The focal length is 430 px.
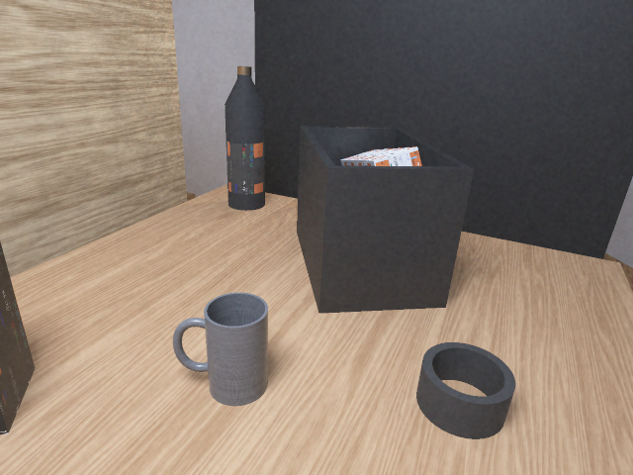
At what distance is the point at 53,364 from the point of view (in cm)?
51.6

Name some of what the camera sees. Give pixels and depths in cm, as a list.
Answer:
- bottle (245, 143): 94.8 cm
- mug (231, 347): 43.9 cm

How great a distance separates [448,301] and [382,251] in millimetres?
161

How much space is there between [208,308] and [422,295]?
0.338 m

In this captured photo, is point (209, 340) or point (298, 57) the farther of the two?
point (298, 57)

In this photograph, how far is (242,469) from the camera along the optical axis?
40.2 centimetres

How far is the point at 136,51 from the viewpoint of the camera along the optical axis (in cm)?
100.3

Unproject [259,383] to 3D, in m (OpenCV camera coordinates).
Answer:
(-0.062, 0.160, 0.475)

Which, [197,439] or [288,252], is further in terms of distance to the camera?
[288,252]

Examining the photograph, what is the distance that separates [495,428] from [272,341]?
281 millimetres

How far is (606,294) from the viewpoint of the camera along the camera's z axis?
73.5 cm

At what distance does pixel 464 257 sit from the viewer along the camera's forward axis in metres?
0.838

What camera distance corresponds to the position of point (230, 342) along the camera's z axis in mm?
436

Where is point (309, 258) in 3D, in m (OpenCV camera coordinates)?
(-0.013, 0.036, 0.733)

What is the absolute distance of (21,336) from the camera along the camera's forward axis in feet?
1.555

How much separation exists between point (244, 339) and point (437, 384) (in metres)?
0.204

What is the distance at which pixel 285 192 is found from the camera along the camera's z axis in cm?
131.8
